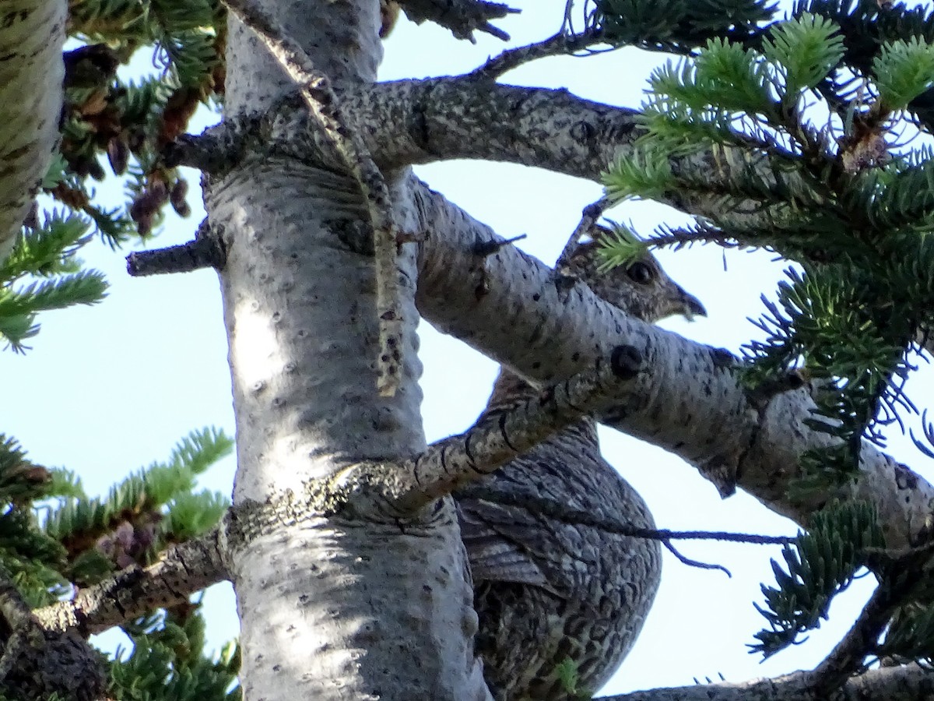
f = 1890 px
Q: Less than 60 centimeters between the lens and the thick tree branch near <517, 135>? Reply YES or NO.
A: NO
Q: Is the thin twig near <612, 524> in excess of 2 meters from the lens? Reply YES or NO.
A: NO
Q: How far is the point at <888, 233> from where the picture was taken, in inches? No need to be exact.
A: approximately 27 inches
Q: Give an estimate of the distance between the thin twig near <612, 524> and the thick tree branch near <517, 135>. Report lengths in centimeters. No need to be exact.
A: approximately 19 centimeters
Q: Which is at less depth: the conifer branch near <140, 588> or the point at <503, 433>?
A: the point at <503, 433>
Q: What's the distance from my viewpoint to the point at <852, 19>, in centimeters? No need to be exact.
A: approximately 88 centimeters
